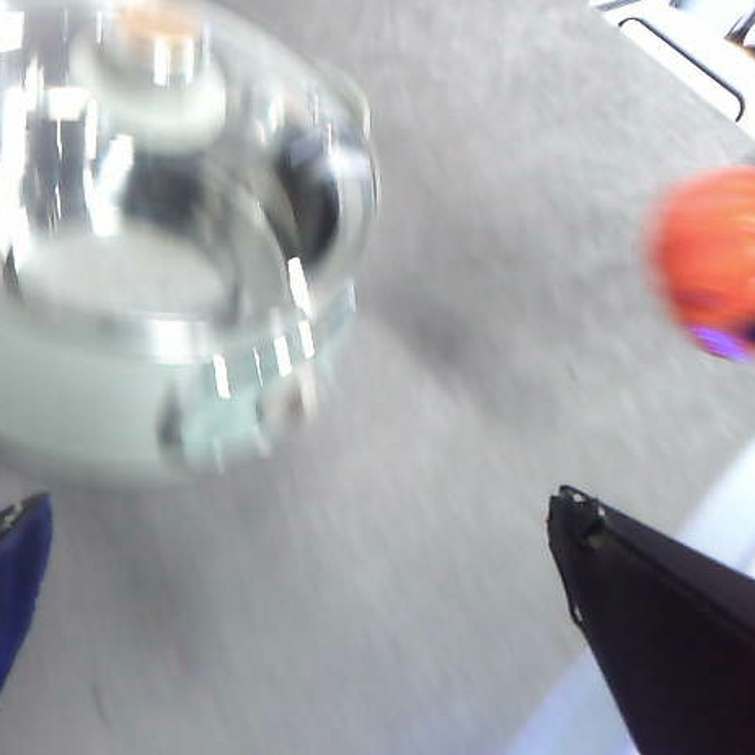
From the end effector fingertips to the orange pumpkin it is 0.223 meters.
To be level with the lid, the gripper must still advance 0.376 meters.
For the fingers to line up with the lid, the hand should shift 0.134 meters to the left.
